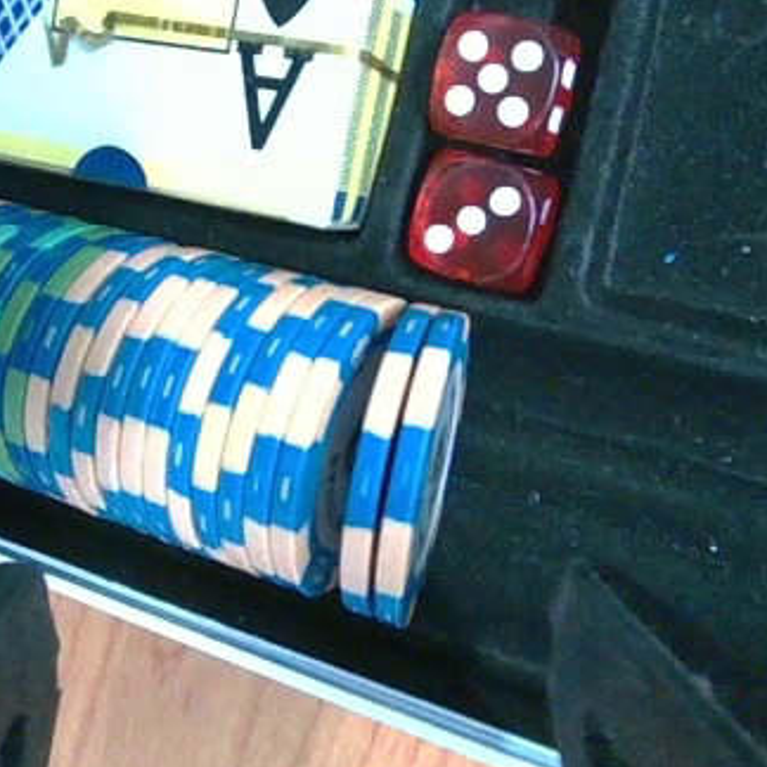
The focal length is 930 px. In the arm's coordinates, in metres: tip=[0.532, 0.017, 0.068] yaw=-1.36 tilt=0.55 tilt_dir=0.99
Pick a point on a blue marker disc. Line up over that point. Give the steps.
Blue marker disc: at (434, 398)
Spot straight below the gripper: (341, 584)
Error right in the picture ≈ 0.011 m
Error up in the picture ≈ 0.022 m
Picture right, in the arm's axes = (cos(yaw), sin(yaw)) = (cos(-1.36), sin(-1.36)) = (0.209, -0.978)
Picture up, in the arm's axes = (-sin(yaw), cos(yaw)) = (0.978, 0.209)
Move = error right · picture right + error up · picture up = 0.011 · (0.209, -0.978) + 0.022 · (0.978, 0.209) = (0.024, -0.006) m
New position = tip + move = (0.532, 0.017) + (0.024, -0.006) = (0.556, 0.011) m
Distance to move = √(0.024² + (-0.006)²) = 0.025 m
Lined up before moving (within 0.02 m)? 0.025 ≥ 0.02, so no
